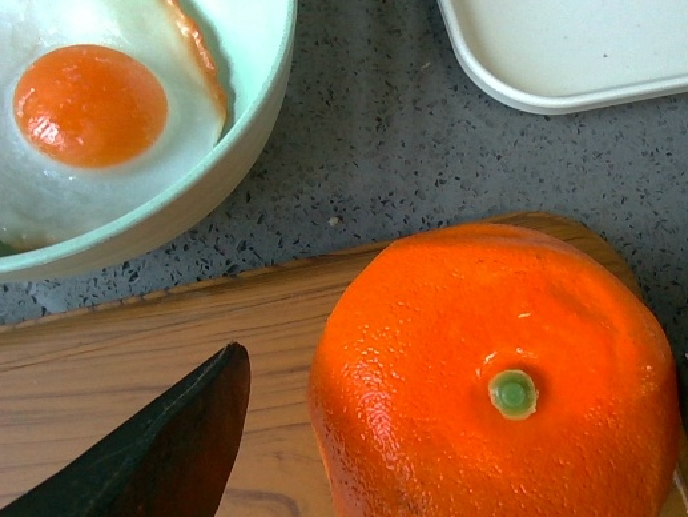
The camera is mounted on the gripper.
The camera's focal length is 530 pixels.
How far off are the gripper fingertips from the orange?
17 mm.

